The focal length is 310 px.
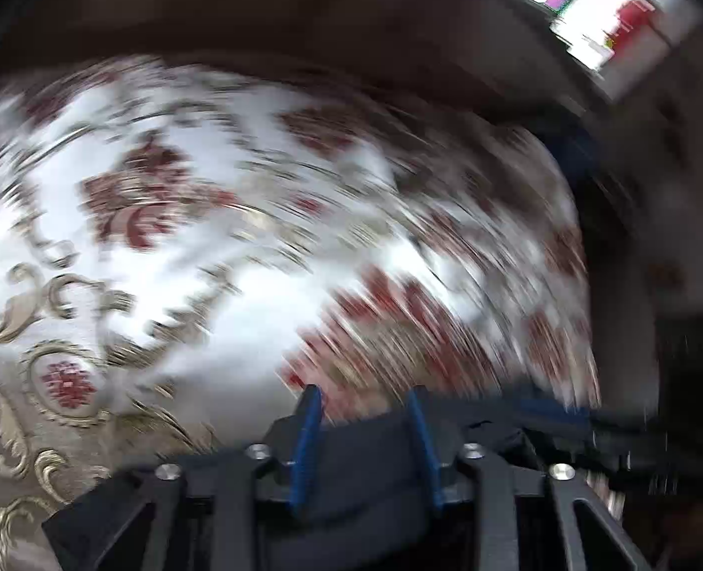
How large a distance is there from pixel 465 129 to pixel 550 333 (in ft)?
1.867

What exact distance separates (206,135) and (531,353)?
1.939 ft

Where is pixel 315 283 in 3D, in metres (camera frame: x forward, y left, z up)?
(0.220, 0.026, 0.002)

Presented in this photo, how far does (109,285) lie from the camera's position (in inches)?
7.33

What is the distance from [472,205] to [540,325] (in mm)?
285

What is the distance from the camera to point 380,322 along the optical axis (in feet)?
0.701

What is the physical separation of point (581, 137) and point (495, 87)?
33.1cm

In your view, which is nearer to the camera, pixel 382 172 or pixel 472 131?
pixel 382 172

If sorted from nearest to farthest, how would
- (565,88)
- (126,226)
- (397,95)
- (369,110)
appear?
1. (126,226)
2. (369,110)
3. (397,95)
4. (565,88)

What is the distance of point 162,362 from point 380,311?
0.155m

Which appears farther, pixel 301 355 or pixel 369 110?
pixel 369 110

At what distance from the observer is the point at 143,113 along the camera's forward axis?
260 millimetres

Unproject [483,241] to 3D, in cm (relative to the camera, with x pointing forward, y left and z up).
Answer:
(54.3, -24.8, 8.7)

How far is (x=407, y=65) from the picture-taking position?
0.618 metres

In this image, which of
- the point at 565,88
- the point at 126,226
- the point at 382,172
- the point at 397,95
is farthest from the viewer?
the point at 565,88

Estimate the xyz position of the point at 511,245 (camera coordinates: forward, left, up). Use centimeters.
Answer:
(62.4, -36.1, 9.8)

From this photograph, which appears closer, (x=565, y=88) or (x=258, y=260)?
(x=258, y=260)

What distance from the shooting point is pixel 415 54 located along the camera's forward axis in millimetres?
591

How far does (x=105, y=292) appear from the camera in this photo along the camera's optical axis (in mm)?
183

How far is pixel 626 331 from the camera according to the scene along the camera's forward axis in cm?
131.7

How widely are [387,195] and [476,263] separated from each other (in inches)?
8.64

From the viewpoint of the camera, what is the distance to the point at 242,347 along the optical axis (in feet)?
0.581

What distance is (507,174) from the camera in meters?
0.701
